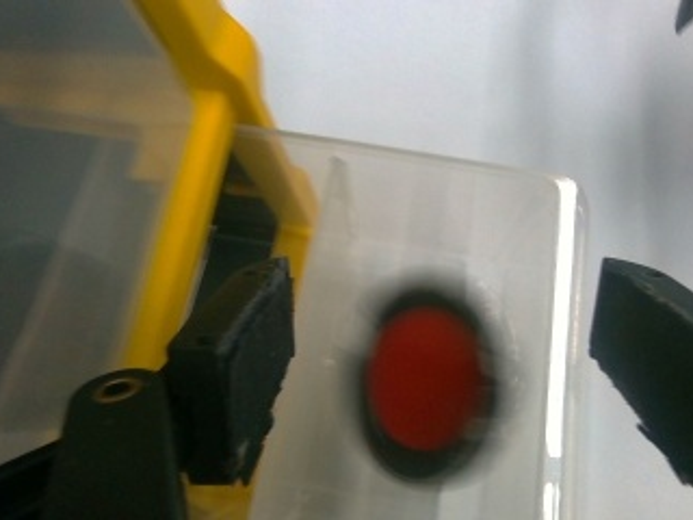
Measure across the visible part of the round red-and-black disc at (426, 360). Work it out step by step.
Physical span ≈ 7.3 cm
Edges: (426, 289), (426, 477)
Apparent span = 477 - 289 = 188 px
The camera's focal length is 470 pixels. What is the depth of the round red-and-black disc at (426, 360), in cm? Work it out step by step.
Distance from the camera = focal length · physical span / apparent span = 470 · 7.3 / 188 = 18.2 cm
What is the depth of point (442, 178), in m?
0.153
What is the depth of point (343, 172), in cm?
15.5
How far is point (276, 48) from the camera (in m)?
0.281
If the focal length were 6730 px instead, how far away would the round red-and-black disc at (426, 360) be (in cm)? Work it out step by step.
Distance from the camera = focal length · physical span / apparent span = 6730 · 7.3 / 188 = 261.3 cm
